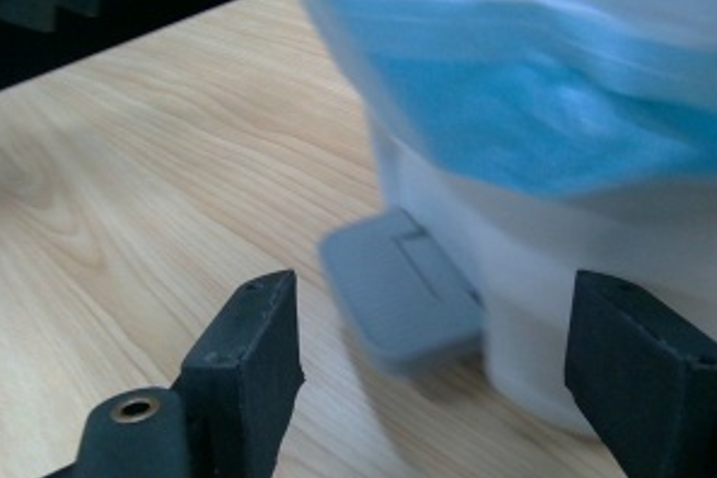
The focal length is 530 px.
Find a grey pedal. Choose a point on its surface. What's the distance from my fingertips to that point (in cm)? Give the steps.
Where the fingertips would meet: pixel (429, 310), depth ≈ 11.2 cm
Grey pedal: pixel (401, 288), depth ≈ 17.4 cm
Ahead = object depth − fingertip depth = 17.4 − 11.2 = 6.2 cm
Right of the fingertips ≈ -0.4 cm
Down from the fingertips ≈ -0.4 cm
Total distance = √(ahead² + right² + down²) = √(6.2² + (-0.4)² + (-0.4)²) = 6.2 cm
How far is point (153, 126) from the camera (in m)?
0.349
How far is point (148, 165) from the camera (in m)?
0.312
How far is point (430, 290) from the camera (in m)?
0.171
